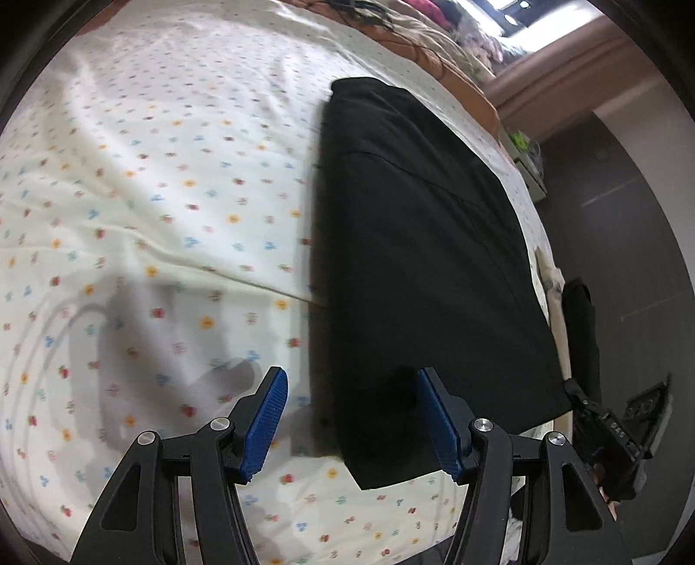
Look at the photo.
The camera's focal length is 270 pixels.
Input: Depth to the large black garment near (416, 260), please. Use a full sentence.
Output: From the lens, the large black garment near (416, 260) is about 6.1 inches away.
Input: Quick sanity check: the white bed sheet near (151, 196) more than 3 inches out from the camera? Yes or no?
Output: Yes.
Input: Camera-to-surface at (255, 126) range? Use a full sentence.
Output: From where the picture was taken, the surface at (255, 126) is about 7.8 inches away.
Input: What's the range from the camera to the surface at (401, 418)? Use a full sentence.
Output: The camera sees the surface at (401, 418) at a depth of 4.6 inches.
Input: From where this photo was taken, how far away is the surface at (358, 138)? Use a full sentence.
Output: The surface at (358, 138) is at a depth of 6.8 inches.
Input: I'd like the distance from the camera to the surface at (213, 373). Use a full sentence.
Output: In camera coordinates, the surface at (213, 373) has a depth of 5.0 inches.
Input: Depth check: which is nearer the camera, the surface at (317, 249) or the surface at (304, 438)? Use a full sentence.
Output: Comparing the surface at (317, 249) and the surface at (304, 438), the smaller distance from the camera belongs to the surface at (304, 438).
